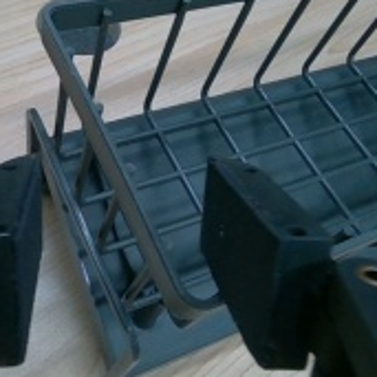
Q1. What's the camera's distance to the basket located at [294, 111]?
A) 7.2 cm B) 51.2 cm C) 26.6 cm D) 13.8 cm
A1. C

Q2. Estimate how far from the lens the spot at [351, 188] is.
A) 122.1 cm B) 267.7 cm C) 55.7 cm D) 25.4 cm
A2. D

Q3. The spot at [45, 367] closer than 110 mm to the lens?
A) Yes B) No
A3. B

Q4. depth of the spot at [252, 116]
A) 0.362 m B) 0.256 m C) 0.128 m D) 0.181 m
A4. B

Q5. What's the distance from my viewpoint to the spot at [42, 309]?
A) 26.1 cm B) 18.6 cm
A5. B

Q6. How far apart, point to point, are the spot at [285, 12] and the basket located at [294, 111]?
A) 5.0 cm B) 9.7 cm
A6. B

